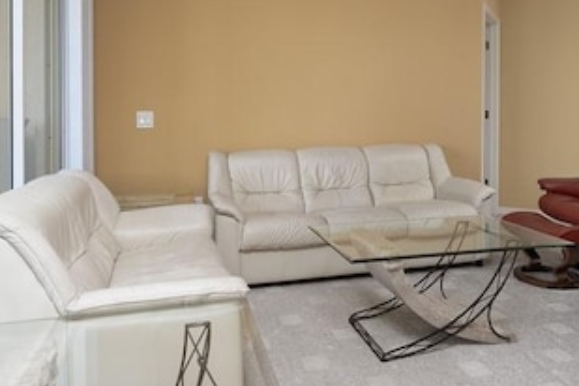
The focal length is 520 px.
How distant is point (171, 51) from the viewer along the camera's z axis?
4068mm

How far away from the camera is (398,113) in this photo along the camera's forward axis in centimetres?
466

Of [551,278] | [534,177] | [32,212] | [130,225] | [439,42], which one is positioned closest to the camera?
[32,212]

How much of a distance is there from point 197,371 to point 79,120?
2522 mm

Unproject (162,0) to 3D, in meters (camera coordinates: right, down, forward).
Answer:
(-1.01, -1.53, 3.99)

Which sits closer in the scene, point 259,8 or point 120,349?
point 120,349

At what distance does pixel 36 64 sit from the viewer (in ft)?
9.89

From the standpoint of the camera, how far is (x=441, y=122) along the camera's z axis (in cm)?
479

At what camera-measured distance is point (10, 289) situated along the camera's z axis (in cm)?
172

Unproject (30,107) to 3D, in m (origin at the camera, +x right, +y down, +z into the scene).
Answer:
(-1.45, -0.49, 2.92)

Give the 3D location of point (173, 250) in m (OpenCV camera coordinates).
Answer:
(-0.60, 0.28, 2.78)

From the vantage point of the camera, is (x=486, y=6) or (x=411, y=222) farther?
(x=486, y=6)

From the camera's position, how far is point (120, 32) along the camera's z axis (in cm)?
395

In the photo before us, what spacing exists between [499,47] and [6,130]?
5.00m

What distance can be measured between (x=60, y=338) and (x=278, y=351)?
49.7 inches

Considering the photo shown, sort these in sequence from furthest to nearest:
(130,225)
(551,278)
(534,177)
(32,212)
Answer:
(534,177) > (551,278) > (130,225) > (32,212)

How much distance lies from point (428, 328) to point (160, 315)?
1683mm

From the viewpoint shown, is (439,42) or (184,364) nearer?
(184,364)

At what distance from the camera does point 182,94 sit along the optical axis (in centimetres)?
413

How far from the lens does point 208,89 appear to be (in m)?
4.18

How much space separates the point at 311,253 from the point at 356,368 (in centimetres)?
123

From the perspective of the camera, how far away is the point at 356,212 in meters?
3.79

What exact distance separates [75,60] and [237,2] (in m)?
1.40
